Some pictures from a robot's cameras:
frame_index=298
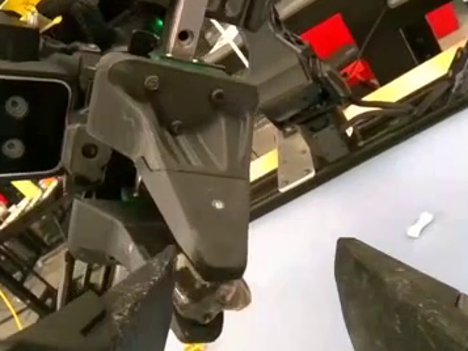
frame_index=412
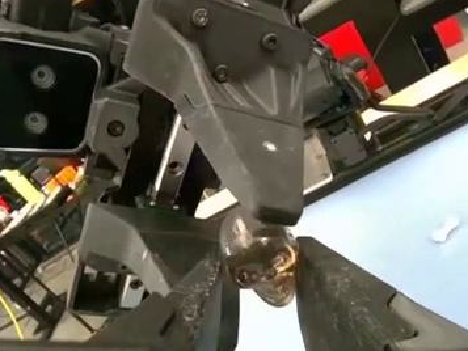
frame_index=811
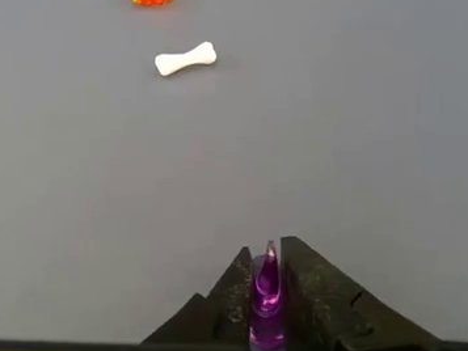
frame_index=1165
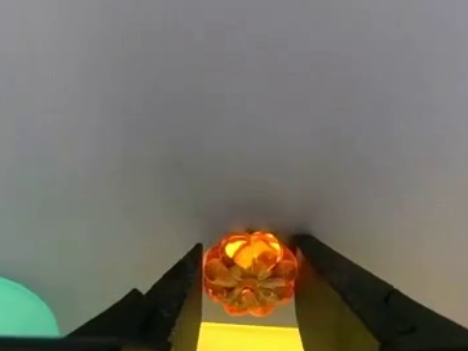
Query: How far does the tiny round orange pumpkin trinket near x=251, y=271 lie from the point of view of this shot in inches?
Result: 3.7 inches
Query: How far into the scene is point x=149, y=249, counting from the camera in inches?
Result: 4.1 inches
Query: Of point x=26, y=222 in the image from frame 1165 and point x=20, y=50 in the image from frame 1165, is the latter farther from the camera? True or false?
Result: false
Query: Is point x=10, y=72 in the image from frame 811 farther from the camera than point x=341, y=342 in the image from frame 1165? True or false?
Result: true
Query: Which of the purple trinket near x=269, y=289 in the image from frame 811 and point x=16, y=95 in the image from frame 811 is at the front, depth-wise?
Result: the purple trinket near x=269, y=289 in the image from frame 811
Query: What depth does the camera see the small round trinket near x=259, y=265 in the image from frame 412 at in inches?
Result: 3.8 inches
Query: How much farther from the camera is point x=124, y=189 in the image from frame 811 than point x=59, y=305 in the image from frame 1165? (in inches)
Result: 0.9 inches
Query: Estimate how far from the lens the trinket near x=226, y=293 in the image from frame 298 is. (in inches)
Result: 4.3 inches
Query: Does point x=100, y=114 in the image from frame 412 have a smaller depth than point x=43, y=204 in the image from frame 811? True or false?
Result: false
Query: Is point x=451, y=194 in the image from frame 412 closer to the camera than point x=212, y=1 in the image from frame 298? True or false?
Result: false
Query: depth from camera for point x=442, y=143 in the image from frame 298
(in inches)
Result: 17.4 inches
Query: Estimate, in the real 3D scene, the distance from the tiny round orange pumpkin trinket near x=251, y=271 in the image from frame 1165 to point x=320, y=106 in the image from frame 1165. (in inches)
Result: 1.5 inches
